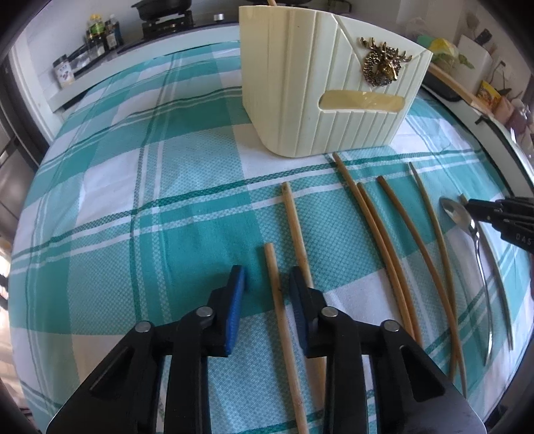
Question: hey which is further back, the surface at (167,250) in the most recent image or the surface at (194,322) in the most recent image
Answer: the surface at (167,250) in the most recent image

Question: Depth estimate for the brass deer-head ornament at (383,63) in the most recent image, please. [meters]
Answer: approx. 0.10 m

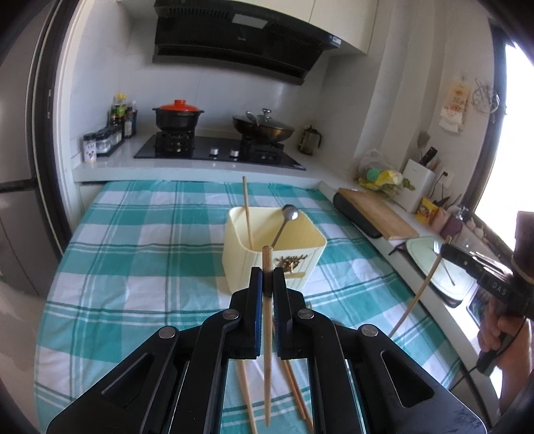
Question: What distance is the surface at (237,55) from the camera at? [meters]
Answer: approx. 0.83 m

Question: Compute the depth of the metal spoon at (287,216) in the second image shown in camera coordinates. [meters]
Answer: approx. 0.42 m

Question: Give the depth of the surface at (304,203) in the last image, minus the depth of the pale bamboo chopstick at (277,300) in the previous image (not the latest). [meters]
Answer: 0.64 m

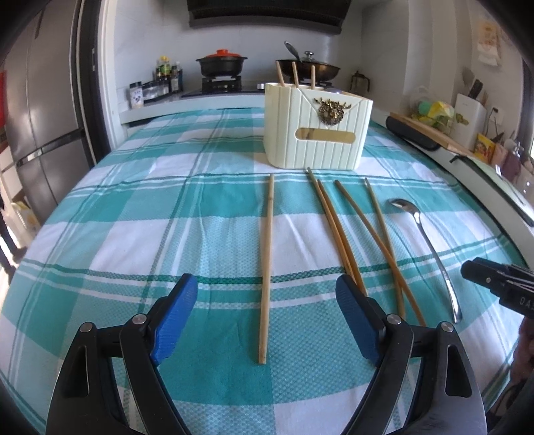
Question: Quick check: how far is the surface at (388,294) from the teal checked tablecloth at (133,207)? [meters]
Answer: approx. 0.29 m

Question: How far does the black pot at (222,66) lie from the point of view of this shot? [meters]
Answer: approx. 0.72 m

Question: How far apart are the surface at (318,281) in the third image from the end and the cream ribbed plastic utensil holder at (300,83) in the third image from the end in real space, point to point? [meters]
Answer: approx. 0.13 m

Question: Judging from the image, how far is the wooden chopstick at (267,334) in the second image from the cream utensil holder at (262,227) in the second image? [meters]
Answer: approx. 0.30 m

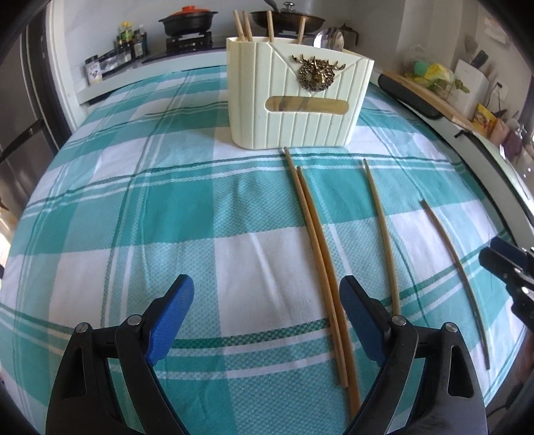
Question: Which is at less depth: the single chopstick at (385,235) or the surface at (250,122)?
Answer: the single chopstick at (385,235)

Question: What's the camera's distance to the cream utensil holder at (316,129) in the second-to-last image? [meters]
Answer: approx. 0.27 m

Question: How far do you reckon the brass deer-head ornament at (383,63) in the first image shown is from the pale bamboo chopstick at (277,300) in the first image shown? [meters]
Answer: approx. 0.18 m

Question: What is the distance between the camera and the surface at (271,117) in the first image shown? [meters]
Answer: approx. 0.15 m

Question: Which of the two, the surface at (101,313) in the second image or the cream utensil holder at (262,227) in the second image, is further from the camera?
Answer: the cream utensil holder at (262,227) in the second image

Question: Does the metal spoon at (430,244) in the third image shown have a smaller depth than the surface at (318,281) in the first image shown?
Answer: no

